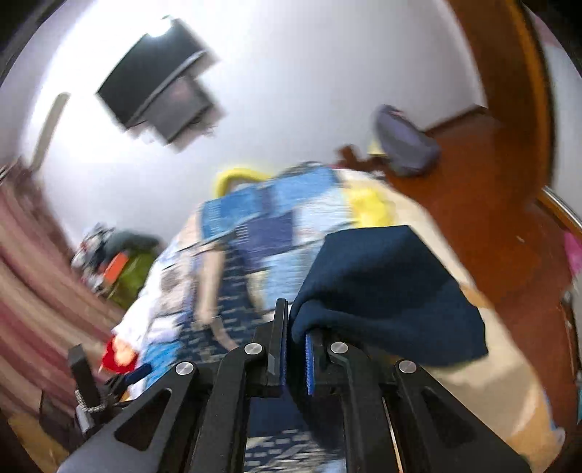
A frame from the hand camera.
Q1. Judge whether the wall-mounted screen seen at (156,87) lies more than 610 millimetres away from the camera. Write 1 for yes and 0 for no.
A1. 1

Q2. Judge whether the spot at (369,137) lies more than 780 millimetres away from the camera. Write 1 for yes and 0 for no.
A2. 1

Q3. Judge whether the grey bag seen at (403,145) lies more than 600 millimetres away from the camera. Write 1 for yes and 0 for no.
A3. 1

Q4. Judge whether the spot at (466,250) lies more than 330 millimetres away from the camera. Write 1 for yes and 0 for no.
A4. 1

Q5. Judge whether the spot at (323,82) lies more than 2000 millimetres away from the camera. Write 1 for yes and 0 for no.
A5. 0

